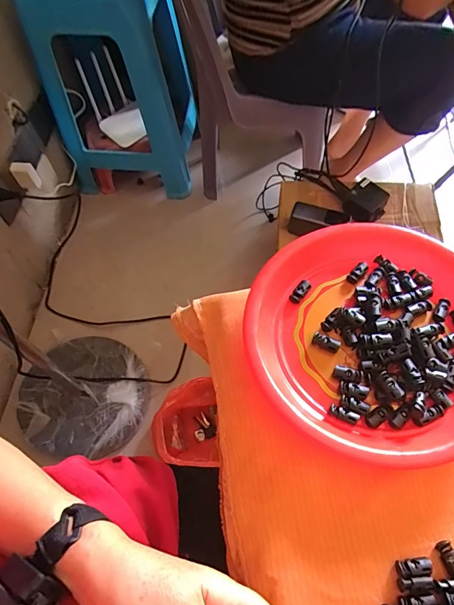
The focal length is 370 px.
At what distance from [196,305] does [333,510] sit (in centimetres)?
25.9

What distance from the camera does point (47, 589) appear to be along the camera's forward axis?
22.1 cm

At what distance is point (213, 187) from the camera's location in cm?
124.8

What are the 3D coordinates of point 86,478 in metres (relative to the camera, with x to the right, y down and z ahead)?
(-0.131, 0.167, 0.335)

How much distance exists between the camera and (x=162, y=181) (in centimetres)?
128.8

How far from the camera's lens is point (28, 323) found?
40.88 inches

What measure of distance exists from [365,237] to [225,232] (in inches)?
32.38

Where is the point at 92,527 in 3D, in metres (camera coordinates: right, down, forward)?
(-0.096, 0.161, 0.248)

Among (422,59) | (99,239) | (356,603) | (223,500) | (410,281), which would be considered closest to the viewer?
(356,603)

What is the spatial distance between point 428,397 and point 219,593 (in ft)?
0.823

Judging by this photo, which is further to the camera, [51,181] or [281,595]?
[51,181]

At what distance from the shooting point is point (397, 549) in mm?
274

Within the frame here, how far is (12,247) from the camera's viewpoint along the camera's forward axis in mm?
988

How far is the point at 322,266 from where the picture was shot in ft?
1.369

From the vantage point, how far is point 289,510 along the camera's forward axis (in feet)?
0.964

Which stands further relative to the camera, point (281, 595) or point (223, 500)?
point (223, 500)

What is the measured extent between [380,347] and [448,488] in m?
0.141

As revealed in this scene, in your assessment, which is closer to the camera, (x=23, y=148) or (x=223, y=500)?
(x=223, y=500)

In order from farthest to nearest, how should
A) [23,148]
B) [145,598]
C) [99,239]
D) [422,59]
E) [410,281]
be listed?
[99,239] → [23,148] → [422,59] → [410,281] → [145,598]

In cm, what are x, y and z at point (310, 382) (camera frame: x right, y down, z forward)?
(8.2, 7.9, 34.6)

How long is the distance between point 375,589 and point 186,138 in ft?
4.265

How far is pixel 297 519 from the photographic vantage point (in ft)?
0.950

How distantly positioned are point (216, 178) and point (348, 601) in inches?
45.98
